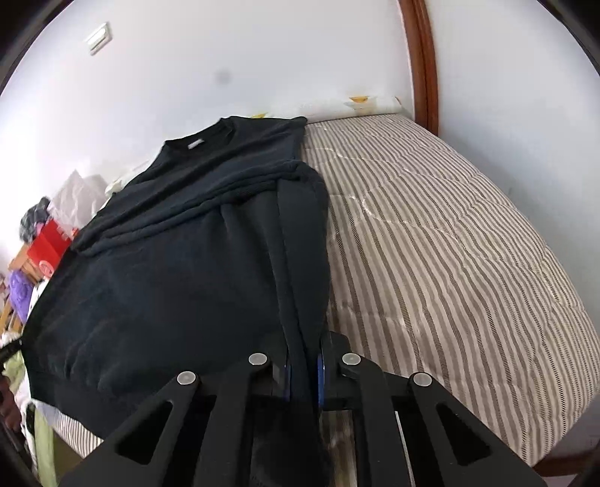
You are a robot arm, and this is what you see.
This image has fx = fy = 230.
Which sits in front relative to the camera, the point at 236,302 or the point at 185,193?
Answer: the point at 236,302
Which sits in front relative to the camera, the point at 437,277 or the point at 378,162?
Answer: the point at 437,277
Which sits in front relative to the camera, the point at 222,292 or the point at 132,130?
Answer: the point at 222,292
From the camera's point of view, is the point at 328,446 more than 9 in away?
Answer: no
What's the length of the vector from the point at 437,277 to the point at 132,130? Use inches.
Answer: 31.9 in
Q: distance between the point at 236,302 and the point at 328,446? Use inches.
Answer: 4.9 in
